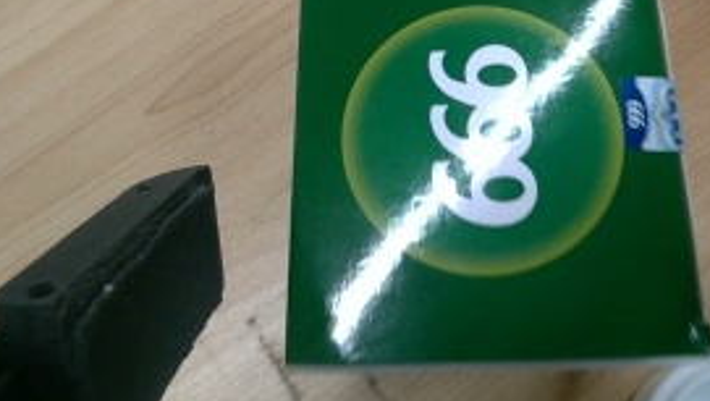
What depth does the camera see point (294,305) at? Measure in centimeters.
Depth: 11 cm.
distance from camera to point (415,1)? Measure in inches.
Maybe 5 in.
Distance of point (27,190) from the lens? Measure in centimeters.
Its depth is about 21 cm.
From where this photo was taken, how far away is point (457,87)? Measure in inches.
4 in.
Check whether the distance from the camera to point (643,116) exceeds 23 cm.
No.
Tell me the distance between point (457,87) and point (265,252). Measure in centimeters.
~10 cm
